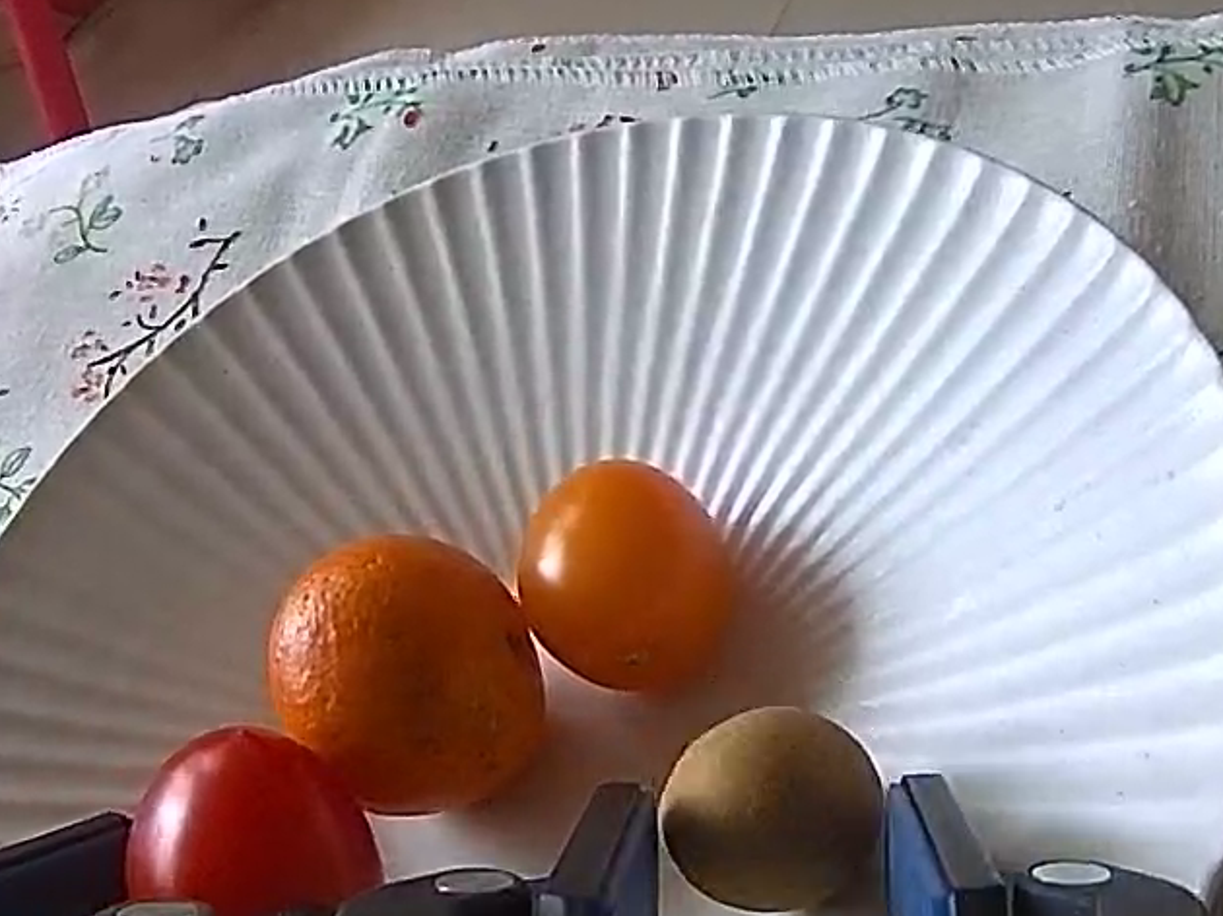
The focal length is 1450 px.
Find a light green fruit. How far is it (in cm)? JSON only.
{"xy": [773, 804], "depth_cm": 14.0}
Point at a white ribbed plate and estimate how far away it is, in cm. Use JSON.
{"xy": [977, 470], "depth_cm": 20.3}
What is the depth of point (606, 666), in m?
0.20
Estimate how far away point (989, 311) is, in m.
0.21
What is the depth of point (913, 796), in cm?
12.8
